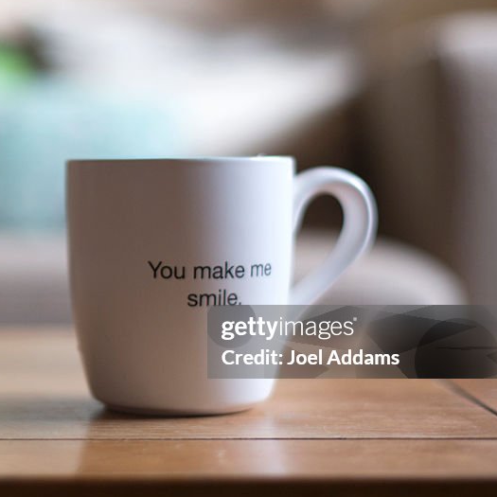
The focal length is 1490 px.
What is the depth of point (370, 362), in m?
0.651
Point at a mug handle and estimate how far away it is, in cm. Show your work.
Pixel: (350, 226)
Edges: (311, 303), (344, 169)
Span in the image = √((344 − 311)² + (303 − 169)²) = 138 px
Real span ≈ 5.6 cm
Distance = focal length × real span ÷ span in the image = 1490 × 5.6 ÷ 138 = 60.5 cm
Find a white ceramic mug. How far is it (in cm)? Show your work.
Pixel: (191, 267)
Edges: (80, 346), (337, 168)
Span in the image = √((337 − 80)² + (346 − 168)²) = 313 px
Real span ≈ 12.0 cm
Distance = focal length × real span ÷ span in the image = 1490 × 12.0 ÷ 313 = 57.1 cm
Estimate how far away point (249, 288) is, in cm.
56.9
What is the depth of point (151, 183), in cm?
56.3
